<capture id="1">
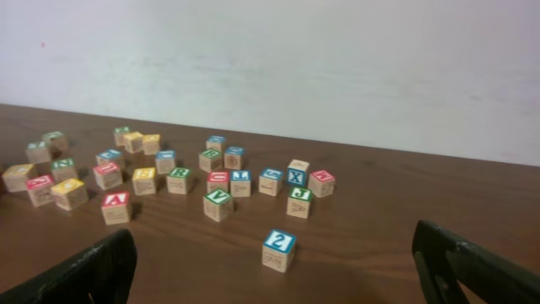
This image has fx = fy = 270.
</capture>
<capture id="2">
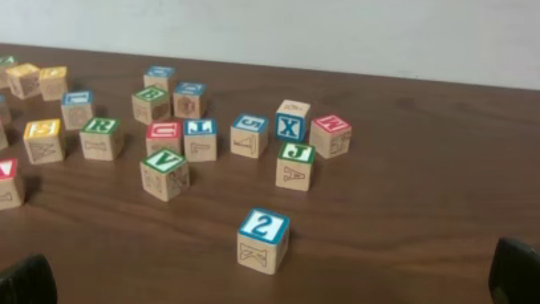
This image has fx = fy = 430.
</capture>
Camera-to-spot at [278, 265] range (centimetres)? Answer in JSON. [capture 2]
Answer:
{"value_cm": 31}
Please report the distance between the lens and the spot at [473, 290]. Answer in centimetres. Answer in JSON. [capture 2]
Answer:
{"value_cm": 31}
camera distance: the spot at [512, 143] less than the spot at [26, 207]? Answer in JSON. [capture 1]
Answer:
{"value": false}
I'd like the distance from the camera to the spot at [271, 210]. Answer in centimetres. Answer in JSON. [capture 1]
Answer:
{"value_cm": 40}
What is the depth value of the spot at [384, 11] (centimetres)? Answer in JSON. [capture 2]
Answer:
{"value_cm": 56}
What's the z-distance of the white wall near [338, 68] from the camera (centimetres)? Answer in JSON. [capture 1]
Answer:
{"value_cm": 56}
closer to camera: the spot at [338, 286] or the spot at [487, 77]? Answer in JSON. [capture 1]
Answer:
{"value": "spot at [338, 286]"}
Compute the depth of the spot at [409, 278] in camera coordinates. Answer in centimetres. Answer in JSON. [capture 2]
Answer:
{"value_cm": 31}
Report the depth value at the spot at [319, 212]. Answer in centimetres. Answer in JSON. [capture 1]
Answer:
{"value_cm": 40}
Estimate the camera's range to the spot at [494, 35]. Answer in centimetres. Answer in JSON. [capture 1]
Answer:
{"value_cm": 48}
